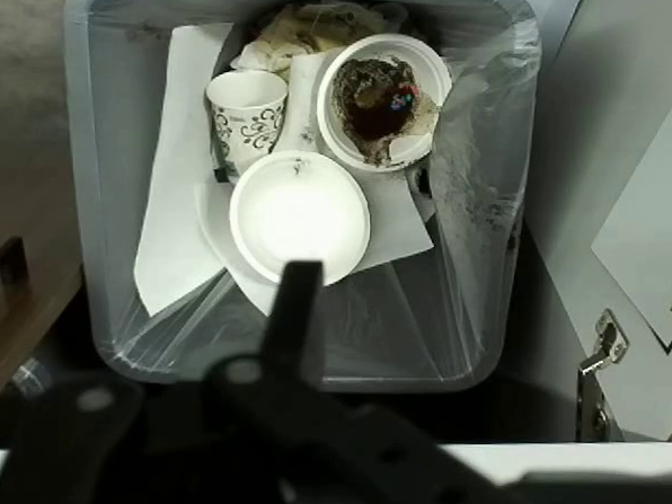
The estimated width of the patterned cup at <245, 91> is 8 centimeters.
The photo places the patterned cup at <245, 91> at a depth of 91 centimeters.
